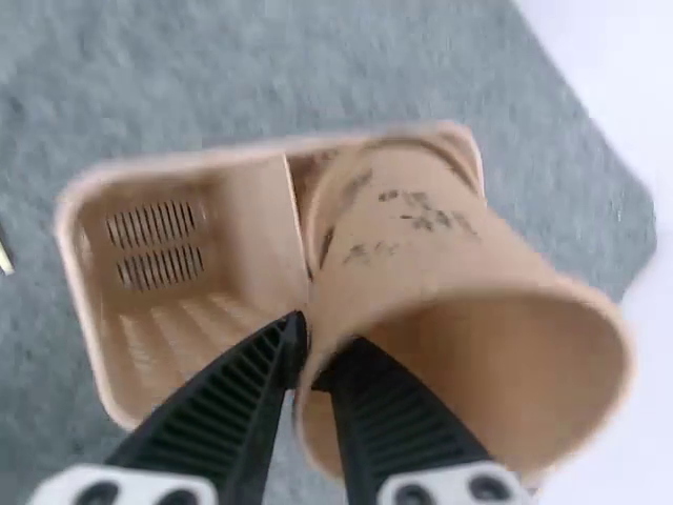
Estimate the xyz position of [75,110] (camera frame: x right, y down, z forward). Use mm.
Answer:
(-147, -77, 257)

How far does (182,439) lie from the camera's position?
0.085 meters

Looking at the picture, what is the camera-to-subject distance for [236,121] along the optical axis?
0.301 meters

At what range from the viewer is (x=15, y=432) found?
0.830 feet

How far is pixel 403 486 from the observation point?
7.5 centimetres

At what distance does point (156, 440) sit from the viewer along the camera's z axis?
83 mm

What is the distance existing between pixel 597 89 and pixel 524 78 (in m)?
0.082

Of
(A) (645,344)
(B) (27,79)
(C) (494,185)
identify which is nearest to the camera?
(B) (27,79)

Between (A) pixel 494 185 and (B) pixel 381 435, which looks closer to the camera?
(B) pixel 381 435

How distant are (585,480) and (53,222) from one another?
0.491 meters

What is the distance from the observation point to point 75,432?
268 mm

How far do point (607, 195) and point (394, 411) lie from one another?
486 mm

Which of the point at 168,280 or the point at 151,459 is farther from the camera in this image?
the point at 168,280

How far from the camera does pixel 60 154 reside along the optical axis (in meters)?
0.255

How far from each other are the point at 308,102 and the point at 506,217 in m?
0.210

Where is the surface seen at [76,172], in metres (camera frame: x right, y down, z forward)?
(-0.147, -0.044, 0.259)

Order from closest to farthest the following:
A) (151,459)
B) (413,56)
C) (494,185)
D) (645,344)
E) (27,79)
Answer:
(151,459), (27,79), (413,56), (494,185), (645,344)

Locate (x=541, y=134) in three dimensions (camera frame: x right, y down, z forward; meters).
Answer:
(0.180, -0.110, 0.441)

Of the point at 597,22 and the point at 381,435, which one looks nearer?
the point at 381,435

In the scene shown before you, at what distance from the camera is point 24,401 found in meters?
0.255

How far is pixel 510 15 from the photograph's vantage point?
0.412 meters

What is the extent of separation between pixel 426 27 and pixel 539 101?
0.457 ft

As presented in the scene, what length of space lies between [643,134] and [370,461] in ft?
1.640
